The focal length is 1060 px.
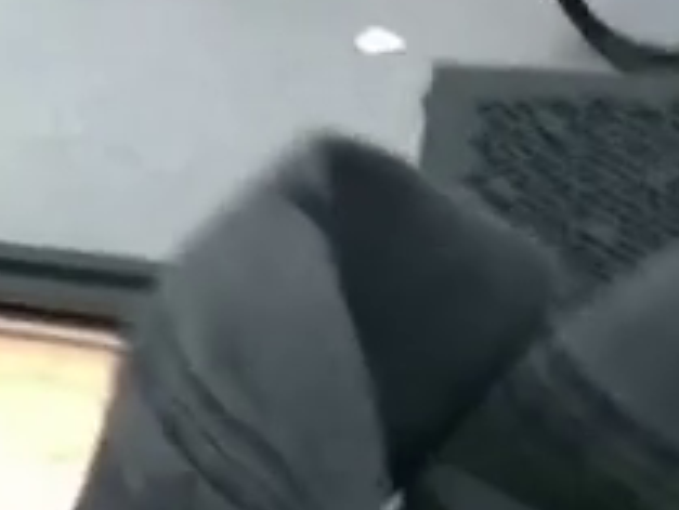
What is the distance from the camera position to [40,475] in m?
0.321

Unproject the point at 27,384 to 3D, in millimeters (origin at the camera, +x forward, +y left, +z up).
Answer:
(340, 105, -43)

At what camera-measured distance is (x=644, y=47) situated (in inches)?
58.88

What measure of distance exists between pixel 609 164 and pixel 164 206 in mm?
846

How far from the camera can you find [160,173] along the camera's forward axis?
4.869 ft

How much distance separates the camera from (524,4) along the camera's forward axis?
1.613m

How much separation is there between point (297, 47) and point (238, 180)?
0.835 feet

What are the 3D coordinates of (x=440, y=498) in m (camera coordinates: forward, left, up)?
(0.097, -0.009, -0.022)

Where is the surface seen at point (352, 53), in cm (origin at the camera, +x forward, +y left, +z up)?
(158.5, -1.2, 29.4)

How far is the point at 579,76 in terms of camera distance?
0.764m

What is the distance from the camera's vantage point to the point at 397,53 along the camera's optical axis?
1.578 m

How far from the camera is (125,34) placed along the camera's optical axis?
1.646 m

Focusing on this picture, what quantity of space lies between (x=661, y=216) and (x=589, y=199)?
0.145 ft

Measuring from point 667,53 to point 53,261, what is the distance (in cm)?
127.0

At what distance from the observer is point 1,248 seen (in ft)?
1.193

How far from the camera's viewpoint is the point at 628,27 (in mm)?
1540
